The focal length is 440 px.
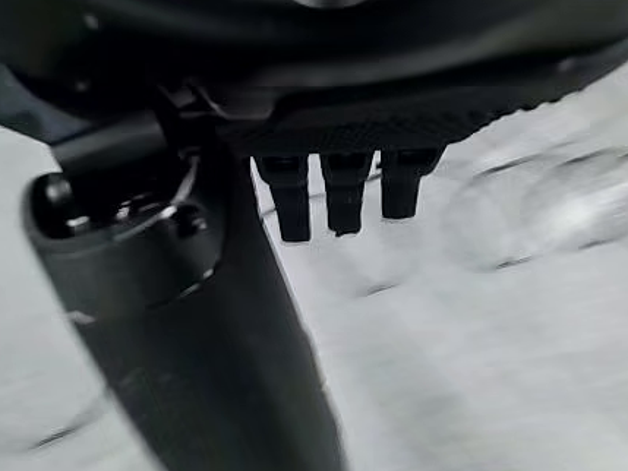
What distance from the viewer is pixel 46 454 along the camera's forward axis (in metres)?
0.529

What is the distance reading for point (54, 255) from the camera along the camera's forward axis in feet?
0.197

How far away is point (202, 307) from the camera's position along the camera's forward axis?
0.066 metres

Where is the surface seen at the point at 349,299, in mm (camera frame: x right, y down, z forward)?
(49, 90, 623)

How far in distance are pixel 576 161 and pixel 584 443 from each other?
0.414m

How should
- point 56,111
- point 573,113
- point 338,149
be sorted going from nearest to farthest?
point 56,111 → point 338,149 → point 573,113

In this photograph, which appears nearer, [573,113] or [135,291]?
[135,291]

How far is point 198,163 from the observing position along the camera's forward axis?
2.52 inches

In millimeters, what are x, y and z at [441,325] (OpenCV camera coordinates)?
(177, 126, 624)

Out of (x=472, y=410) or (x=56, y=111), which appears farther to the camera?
(x=472, y=410)

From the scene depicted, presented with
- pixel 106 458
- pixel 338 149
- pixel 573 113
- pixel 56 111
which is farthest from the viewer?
pixel 573 113

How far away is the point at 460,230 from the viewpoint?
0.673 m

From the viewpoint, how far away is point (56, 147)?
0.203ft

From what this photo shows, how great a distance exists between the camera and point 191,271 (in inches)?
2.52

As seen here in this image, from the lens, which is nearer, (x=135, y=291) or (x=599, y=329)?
(x=135, y=291)

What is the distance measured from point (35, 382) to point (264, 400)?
2.046 feet

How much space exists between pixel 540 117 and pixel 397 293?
0.376 m

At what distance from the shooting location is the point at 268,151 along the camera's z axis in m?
0.077

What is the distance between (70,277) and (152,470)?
1.905ft

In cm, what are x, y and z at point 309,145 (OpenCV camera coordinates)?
(-0.1, -1.6, 8.0)

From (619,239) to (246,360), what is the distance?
778 millimetres

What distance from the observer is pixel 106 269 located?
0.061 metres
